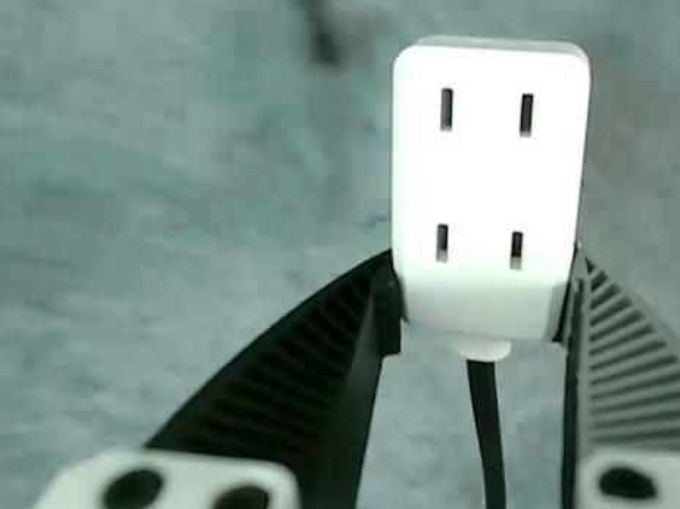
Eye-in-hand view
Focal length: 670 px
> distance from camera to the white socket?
11.7 cm.
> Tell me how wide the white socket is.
3.4 cm.
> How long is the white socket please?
5.6 cm.
